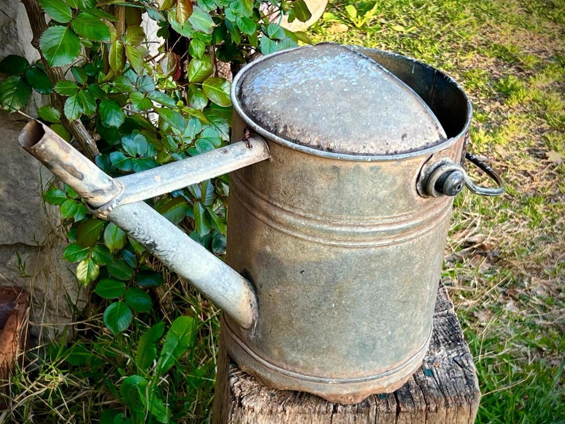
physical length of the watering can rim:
8.6 inches
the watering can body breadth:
8.3 inches
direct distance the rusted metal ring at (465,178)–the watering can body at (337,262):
5.8 inches
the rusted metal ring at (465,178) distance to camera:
35.3 inches
